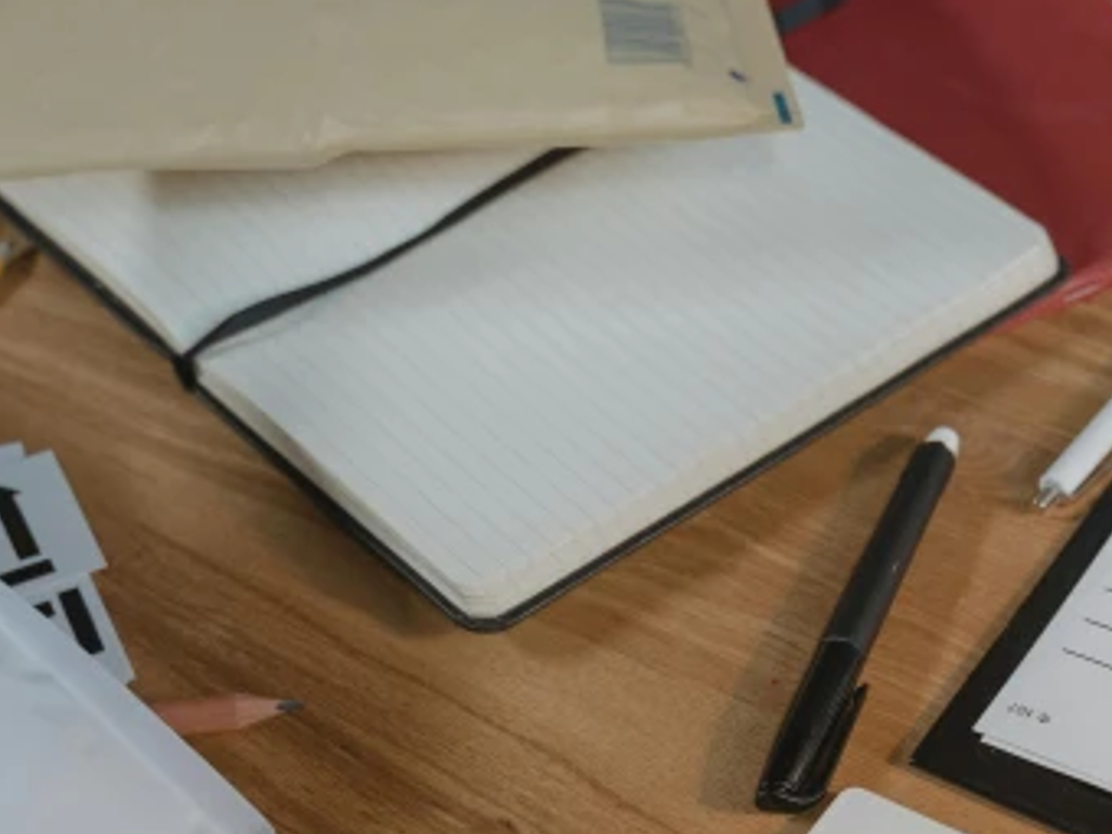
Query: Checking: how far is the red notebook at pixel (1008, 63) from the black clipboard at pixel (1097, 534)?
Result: 19.0 cm.
